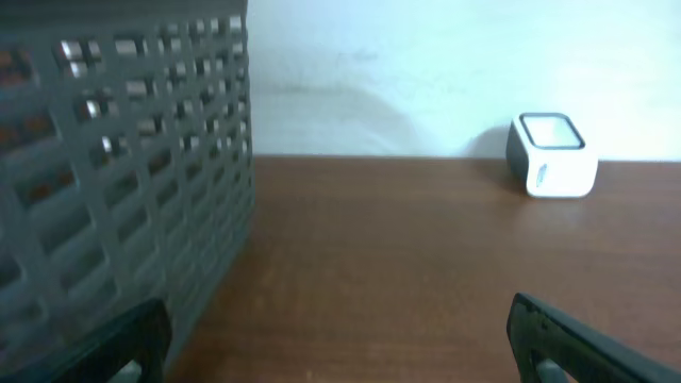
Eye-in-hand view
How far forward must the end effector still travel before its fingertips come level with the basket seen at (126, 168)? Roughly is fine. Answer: 10 centimeters
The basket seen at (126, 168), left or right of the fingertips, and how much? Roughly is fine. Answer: Left by 12 centimeters
